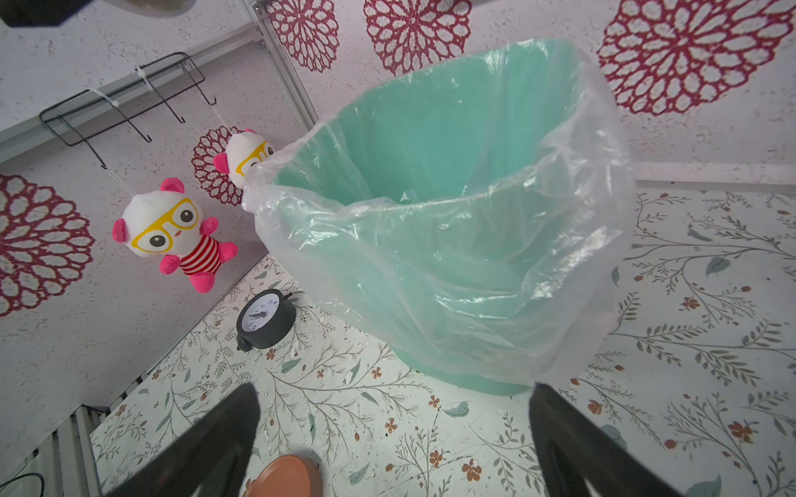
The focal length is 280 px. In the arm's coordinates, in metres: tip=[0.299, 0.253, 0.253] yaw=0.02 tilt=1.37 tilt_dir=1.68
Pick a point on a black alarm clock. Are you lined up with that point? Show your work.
Black alarm clock: at (266, 318)
Going straight down, the gripper lands: below the image
Error right in the image: about -0.306 m
Error up in the image: about 0.241 m
Image right, in the arm's axes = (cos(yaw), sin(yaw)) = (cos(0.02), sin(0.02)) = (1.000, 0.020)
Image up, in the arm's axes = (-sin(yaw), cos(yaw)) = (-0.020, 1.000)
Move = error right * image right + error up * image up = -0.306 * (1.000, 0.020) + 0.241 * (-0.020, 1.000) = (-0.311, 0.235) m
Target = tip + move = (0.299, 0.253) + (-0.311, 0.235) = (-0.012, 0.488) m
Distance to move = sqrt((-0.311)^2 + 0.235^2) = 0.390 m
Lined up (within 0.02 m)? 0.390 >= 0.02, so no
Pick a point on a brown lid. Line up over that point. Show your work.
Brown lid: at (288, 477)
Going straight down, the gripper lands: below the image
Error right in the image: about -0.208 m
Error up in the image: about 0.040 m
Image right, in the arm's axes = (cos(yaw), sin(yaw)) = (cos(0.02), sin(0.02)) = (1.000, 0.020)
Image up, in the arm's axes = (-sin(yaw), cos(yaw)) = (-0.020, 1.000)
Move = error right * image right + error up * image up = -0.208 * (1.000, 0.020) + 0.040 * (-0.020, 1.000) = (-0.209, 0.036) m
Target = tip + move = (0.299, 0.253) + (-0.209, 0.036) = (0.090, 0.289) m
Distance to move = sqrt((-0.209)^2 + 0.036^2) = 0.212 m
Lined up to begin with (within 0.02 m)? 0.212 >= 0.02, so no
